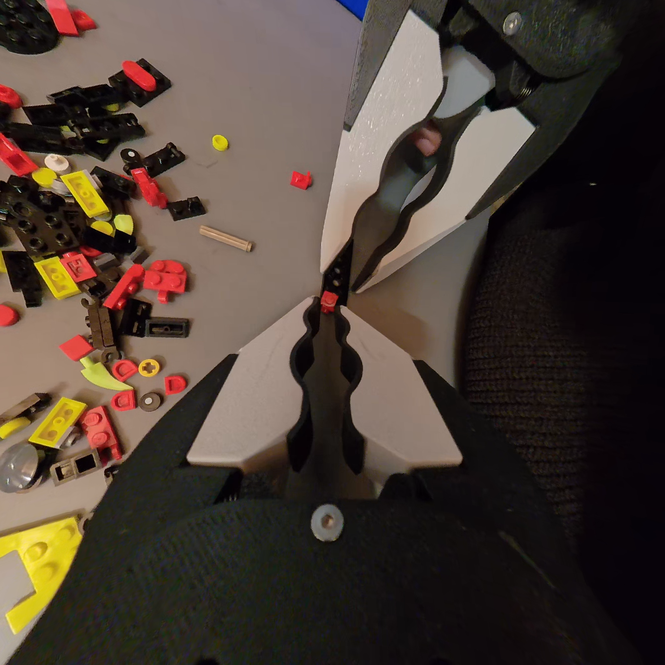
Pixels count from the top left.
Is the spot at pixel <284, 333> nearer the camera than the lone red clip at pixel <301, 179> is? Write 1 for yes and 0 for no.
1

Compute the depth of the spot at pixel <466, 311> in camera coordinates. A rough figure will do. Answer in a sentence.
From the lens, the spot at pixel <466, 311> is about 20 cm away.

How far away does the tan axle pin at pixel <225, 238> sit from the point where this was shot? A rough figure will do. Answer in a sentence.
The estimated depth of the tan axle pin at pixel <225, 238> from the camera is 14 cm.

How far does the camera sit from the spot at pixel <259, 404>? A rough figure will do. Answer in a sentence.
The estimated depth of the spot at pixel <259, 404> from the camera is 8 cm.

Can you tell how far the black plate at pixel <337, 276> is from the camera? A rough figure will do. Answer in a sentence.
Relative to the camera, the black plate at pixel <337, 276> sits at a depth of 16 cm.

